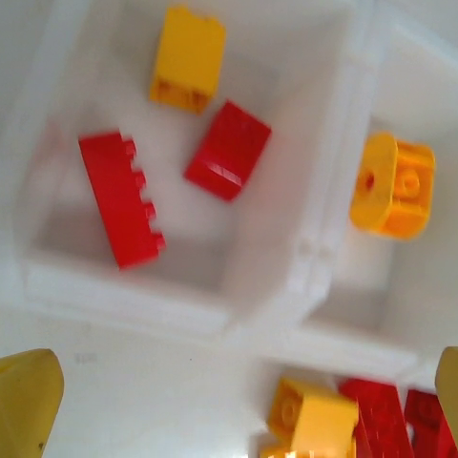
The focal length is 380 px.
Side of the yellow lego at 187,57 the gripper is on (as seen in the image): right
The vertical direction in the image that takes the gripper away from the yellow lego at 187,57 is down.
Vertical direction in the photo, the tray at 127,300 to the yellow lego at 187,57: up.
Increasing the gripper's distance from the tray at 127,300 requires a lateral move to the right.
